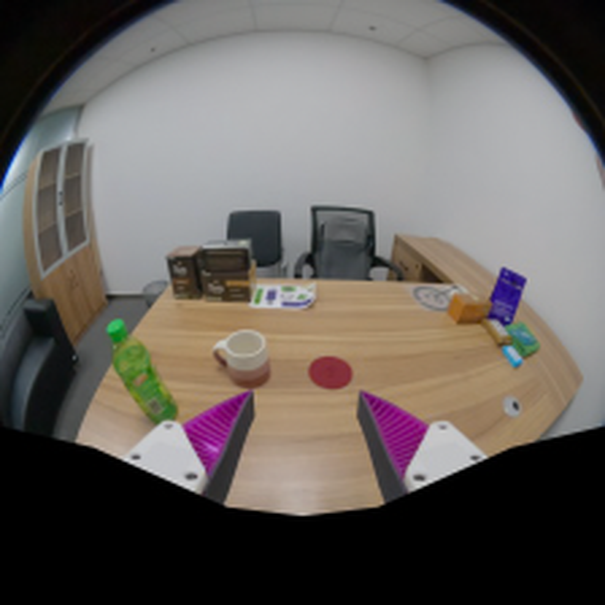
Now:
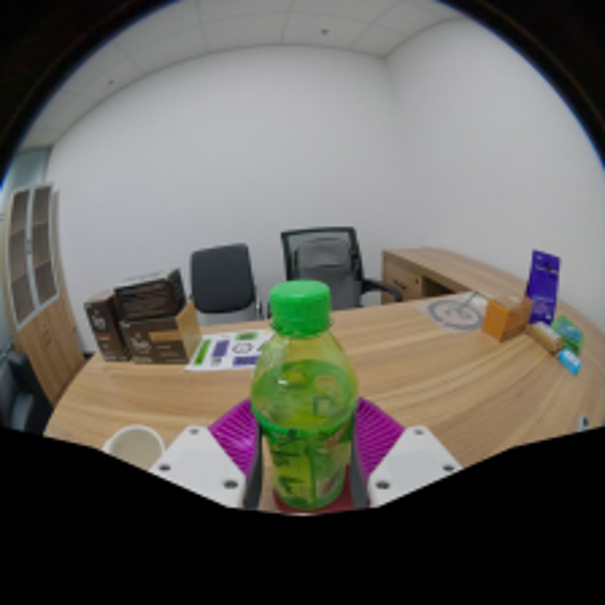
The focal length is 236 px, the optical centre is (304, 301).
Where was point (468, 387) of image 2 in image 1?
[422, 342]
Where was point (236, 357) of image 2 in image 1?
[283, 301]
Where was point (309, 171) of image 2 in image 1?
[341, 155]
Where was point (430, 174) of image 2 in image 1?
[449, 175]
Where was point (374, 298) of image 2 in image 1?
[380, 273]
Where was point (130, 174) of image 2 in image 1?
[174, 136]
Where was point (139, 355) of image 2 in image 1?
[211, 295]
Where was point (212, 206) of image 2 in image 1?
[251, 174]
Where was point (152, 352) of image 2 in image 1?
[224, 293]
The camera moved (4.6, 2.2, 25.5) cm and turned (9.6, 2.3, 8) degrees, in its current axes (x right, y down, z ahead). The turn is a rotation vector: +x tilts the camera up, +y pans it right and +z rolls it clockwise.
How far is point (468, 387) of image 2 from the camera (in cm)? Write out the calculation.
In image 1: (422, 342)
Lens distortion: too large to triangulate
Estimated depth ≈ 27.3 cm
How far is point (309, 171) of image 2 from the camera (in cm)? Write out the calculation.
In image 1: (341, 155)
Lens distortion: too large to triangulate
Estimated depth ≈ 138.6 cm
